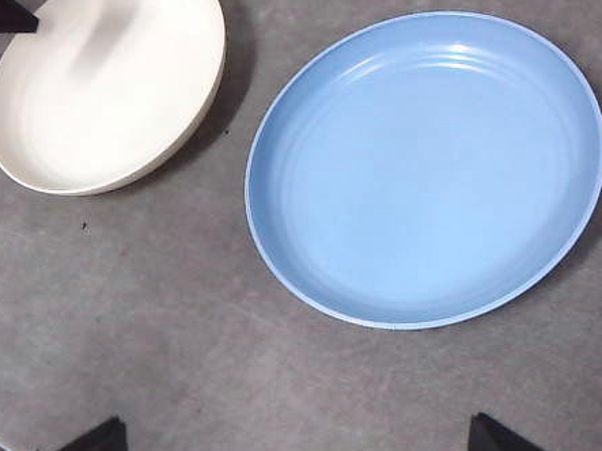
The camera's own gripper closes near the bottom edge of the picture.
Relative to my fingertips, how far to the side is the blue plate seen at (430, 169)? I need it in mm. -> right 78 millimeters
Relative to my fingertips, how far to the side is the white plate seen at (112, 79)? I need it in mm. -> left 140 millimeters
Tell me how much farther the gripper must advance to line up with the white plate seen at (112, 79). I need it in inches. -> 15 inches
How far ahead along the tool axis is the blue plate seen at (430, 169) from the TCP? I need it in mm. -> 261 millimeters
